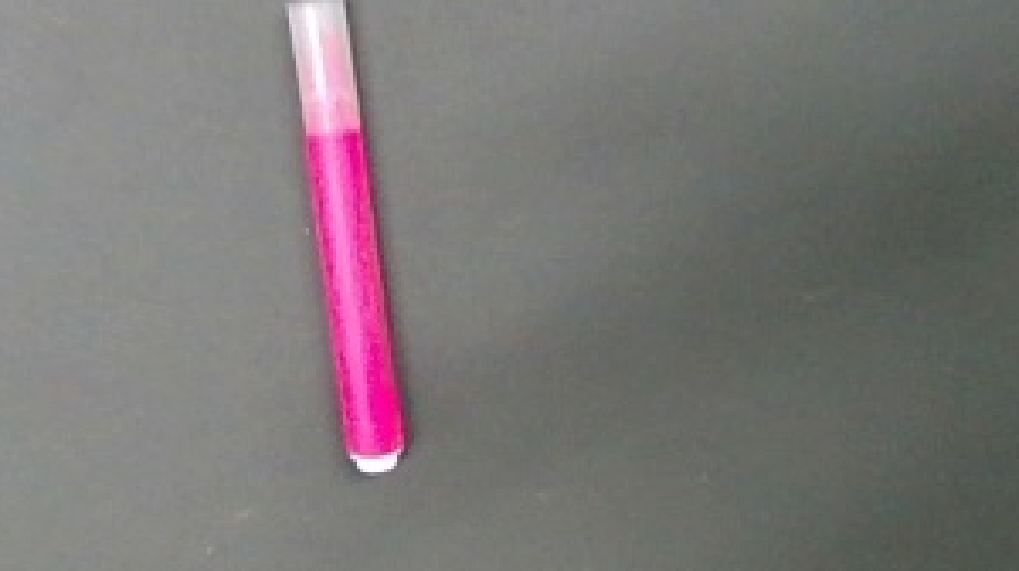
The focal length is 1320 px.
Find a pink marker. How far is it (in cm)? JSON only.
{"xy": [354, 297], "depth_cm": 36.3}
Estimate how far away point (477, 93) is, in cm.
36.6
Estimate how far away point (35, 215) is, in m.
0.368
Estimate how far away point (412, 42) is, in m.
0.363
